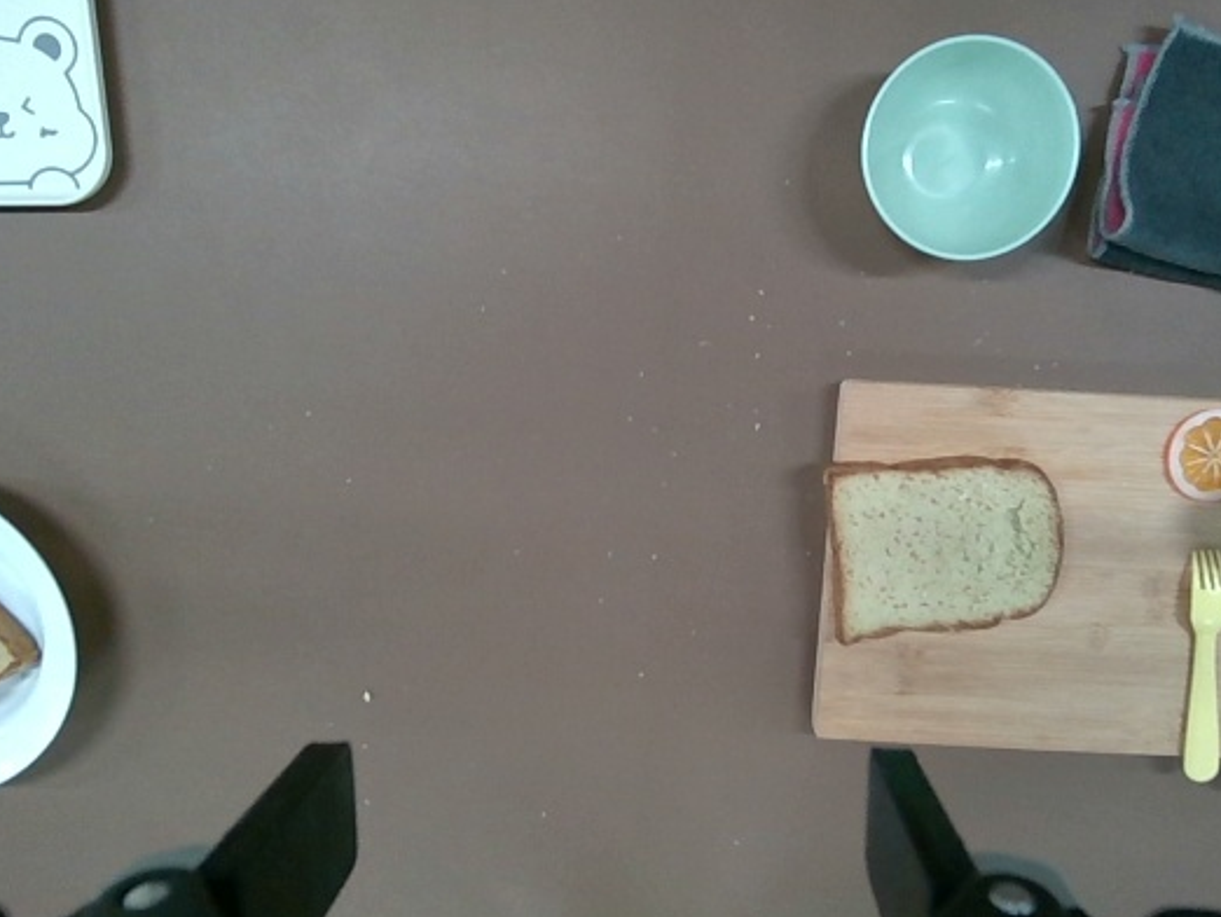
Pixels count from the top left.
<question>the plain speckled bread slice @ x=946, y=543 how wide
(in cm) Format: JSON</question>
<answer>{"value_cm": 14.0}</answer>
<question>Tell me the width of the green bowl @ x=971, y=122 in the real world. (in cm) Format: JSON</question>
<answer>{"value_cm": 11.8}</answer>
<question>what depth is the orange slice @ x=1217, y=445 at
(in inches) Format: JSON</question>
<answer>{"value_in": 21.8}</answer>
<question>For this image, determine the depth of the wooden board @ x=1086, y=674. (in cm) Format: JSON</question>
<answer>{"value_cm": 58.6}</answer>
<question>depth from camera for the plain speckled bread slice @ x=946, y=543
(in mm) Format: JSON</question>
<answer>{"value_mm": 554}</answer>
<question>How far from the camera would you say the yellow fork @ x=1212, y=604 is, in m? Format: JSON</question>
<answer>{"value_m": 0.565}</answer>
